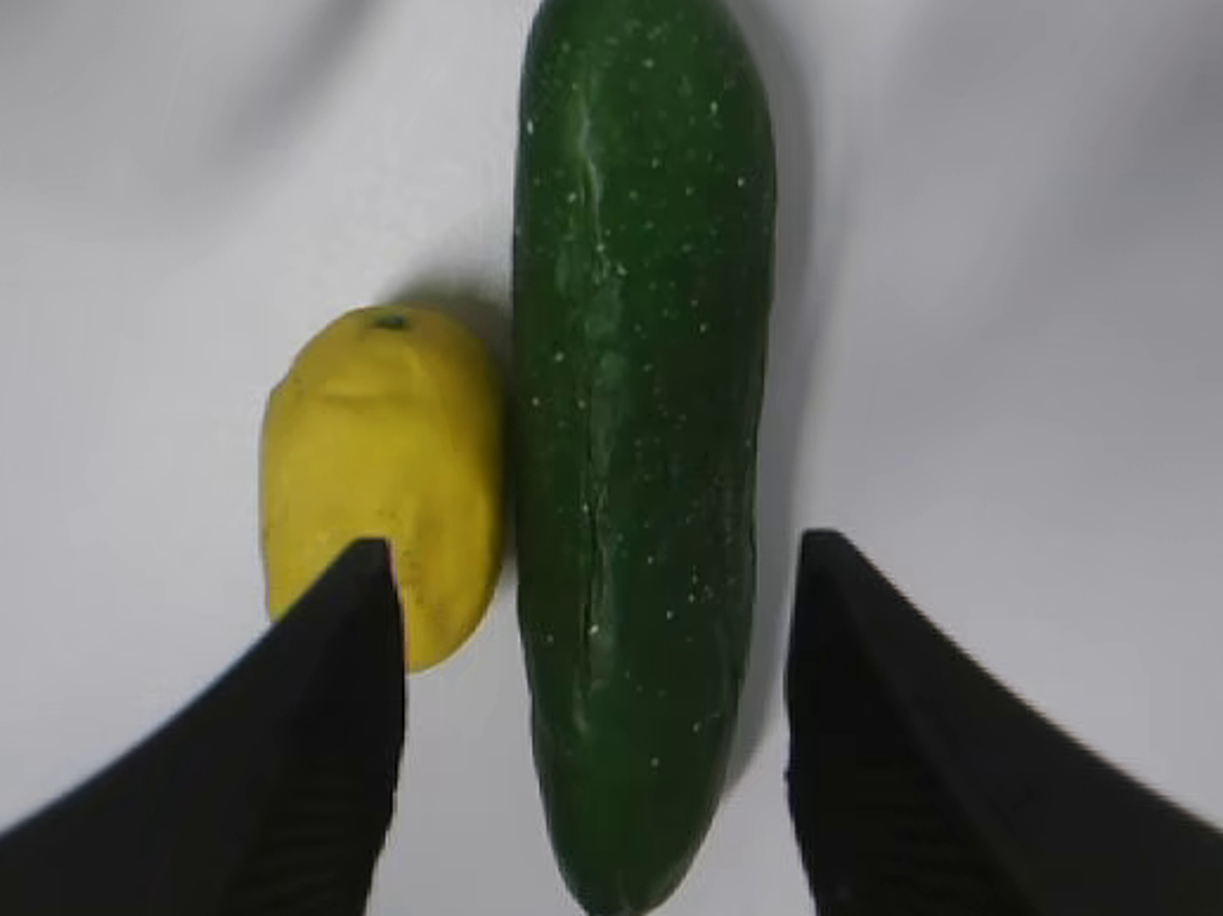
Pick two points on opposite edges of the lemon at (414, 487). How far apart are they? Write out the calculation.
Physical size ≈ 4.0 cm
Endpoints: (261, 487), (502, 487)
Size in the image = 502 - 261 = 241 px
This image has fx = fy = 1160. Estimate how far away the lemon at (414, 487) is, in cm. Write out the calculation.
Distance = focal length · physical size / size in the image = 1160 · 4.0 / 241 = 19.3 cm
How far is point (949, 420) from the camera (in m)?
0.222
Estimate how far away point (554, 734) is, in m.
0.194
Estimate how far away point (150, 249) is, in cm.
23.9
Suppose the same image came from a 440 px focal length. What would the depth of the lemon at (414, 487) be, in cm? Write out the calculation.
Distance = focal length · physical size / size in the image = 440 · 4.0 / 241 = 7.3 cm
